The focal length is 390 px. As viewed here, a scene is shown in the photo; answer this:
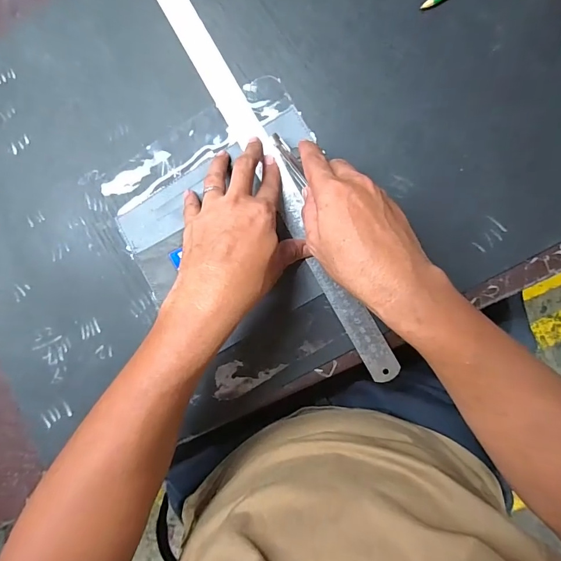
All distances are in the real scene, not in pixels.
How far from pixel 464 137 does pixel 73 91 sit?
40.4 centimetres

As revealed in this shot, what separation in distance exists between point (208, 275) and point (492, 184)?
10.90 inches

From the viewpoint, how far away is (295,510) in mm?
303

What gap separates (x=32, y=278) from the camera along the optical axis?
421 mm

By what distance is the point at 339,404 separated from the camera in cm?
47.0

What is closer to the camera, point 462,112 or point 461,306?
point 461,306

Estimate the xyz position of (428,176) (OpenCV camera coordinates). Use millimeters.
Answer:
(141, -101, 363)

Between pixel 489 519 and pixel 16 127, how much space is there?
57.0 cm

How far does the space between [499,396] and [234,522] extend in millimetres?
214

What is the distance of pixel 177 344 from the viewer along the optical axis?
0.28 meters

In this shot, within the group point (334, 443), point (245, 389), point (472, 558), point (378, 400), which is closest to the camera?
point (472, 558)

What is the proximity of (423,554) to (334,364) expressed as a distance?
0.16 metres

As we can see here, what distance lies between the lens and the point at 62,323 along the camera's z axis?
421mm

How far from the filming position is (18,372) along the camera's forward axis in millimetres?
430

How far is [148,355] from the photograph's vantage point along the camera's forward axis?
0.941 ft

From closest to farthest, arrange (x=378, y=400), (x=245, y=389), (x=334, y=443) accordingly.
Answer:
(x=334, y=443), (x=245, y=389), (x=378, y=400)

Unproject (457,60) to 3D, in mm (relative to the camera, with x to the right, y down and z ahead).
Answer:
(169, -213, 354)

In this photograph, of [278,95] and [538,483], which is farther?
[278,95]

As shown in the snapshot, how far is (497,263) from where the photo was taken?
36.4cm

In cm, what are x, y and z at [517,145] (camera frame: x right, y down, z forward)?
(22.1, -12.8, 35.1)

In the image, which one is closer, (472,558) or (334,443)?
(472,558)

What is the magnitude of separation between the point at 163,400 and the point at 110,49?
364 mm

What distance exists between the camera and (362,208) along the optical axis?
0.940 ft
